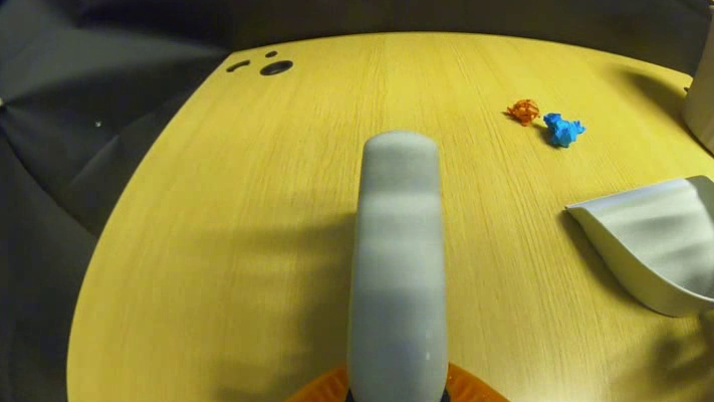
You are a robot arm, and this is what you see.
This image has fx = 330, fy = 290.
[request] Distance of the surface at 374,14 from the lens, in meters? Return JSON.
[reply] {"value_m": 0.480}
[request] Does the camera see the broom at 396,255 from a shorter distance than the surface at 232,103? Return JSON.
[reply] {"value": true}
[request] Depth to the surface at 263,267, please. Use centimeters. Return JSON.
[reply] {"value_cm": 23.5}
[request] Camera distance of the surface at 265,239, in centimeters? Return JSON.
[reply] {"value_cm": 25.3}
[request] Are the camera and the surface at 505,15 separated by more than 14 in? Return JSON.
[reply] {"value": true}
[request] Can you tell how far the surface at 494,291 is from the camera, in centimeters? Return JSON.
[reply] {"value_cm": 19.8}
